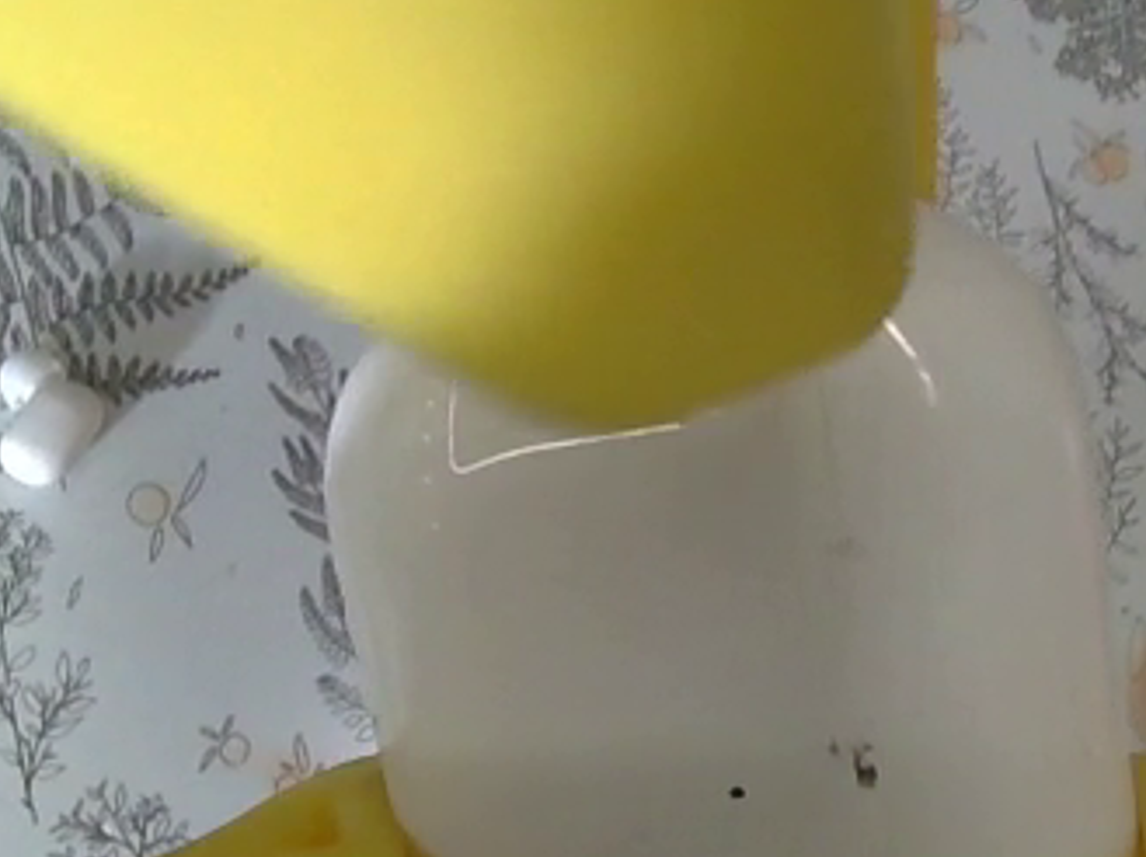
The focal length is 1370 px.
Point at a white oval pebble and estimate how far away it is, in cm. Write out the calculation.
Pixel: (50, 433)
Endpoints: (14, 479), (86, 390)
Span in pixels = sqrt((86 - 14)^2 + (479 - 390)^2) = 114 px
Real span ≈ 2.1 cm
Distance = focal length * real span / span in pixels = 1370 * 2.1 / 114 = 25.2 cm
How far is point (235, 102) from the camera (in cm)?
5.2
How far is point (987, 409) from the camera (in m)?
0.07
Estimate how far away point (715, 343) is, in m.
0.07
